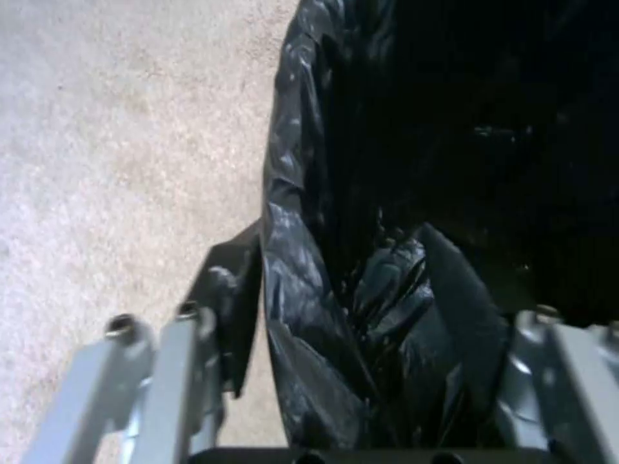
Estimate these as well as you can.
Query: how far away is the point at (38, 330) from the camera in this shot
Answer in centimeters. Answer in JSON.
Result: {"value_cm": 30.4}
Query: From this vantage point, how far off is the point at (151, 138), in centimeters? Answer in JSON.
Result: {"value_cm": 36.5}
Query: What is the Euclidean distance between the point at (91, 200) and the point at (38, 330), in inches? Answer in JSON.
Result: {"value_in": 4.3}
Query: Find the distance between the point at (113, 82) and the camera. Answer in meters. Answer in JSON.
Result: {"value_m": 0.386}
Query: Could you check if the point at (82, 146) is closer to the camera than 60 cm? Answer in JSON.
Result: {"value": true}
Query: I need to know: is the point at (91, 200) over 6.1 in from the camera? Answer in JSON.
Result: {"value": true}
